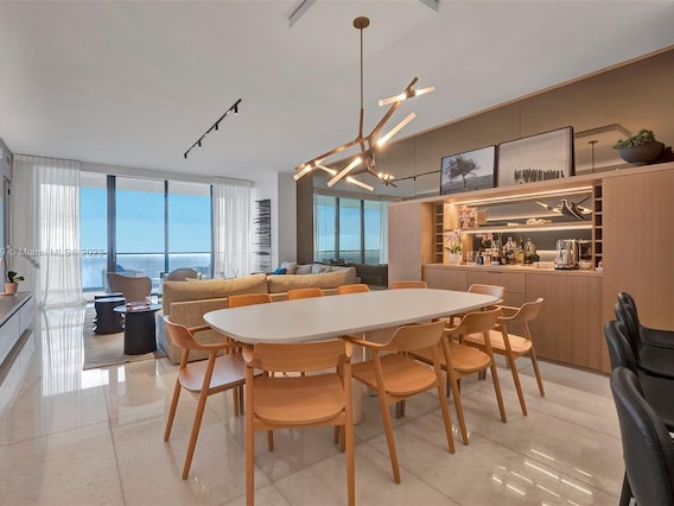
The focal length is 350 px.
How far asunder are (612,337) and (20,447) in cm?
320

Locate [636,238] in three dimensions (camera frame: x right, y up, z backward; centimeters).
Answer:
(262, 13, -312)

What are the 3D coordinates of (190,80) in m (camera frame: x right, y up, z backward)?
(-1.55, 1.82, -3.68)

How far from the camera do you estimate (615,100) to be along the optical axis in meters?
3.80

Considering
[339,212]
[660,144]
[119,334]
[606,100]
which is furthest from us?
[339,212]

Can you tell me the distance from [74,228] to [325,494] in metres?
7.64

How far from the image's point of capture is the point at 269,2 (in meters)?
2.55

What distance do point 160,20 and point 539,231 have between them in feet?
14.3

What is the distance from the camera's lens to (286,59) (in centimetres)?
332

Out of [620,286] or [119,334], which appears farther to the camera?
[119,334]

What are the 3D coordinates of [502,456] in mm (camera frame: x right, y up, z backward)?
(948, -1167, -2037)

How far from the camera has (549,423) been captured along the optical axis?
2.42m

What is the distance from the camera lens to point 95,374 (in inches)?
130

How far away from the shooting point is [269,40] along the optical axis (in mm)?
3015

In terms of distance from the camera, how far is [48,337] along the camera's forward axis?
464cm

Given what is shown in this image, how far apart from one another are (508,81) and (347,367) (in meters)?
3.61

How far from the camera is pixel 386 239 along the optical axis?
20.7 ft

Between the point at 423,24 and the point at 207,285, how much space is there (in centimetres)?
310

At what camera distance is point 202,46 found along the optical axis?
307 cm

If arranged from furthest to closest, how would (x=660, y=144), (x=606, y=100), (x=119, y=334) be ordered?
(x=119, y=334) > (x=606, y=100) > (x=660, y=144)

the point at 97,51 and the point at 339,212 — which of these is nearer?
the point at 97,51

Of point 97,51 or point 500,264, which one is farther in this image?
point 500,264

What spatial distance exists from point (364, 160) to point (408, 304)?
1243 millimetres
